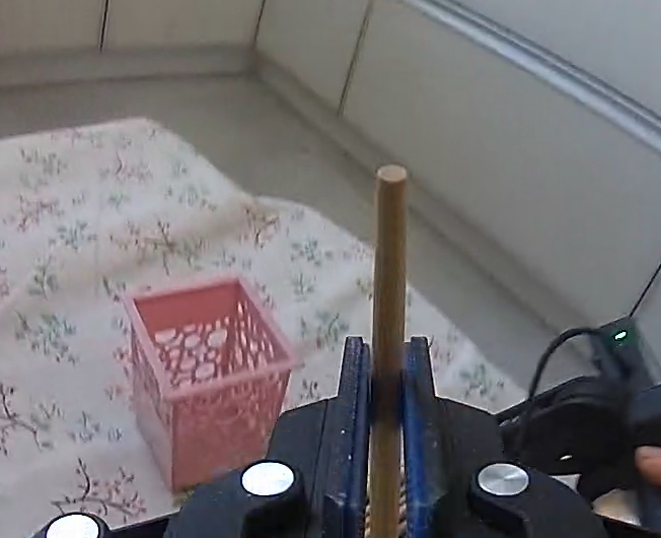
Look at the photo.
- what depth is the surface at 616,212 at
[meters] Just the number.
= 0.83
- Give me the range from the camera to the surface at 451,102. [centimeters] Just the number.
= 104
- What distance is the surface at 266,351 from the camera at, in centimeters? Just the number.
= 35
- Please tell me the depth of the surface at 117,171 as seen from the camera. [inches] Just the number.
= 23
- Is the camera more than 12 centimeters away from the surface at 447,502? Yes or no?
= No.
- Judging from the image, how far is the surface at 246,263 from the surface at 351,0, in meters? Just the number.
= 0.84
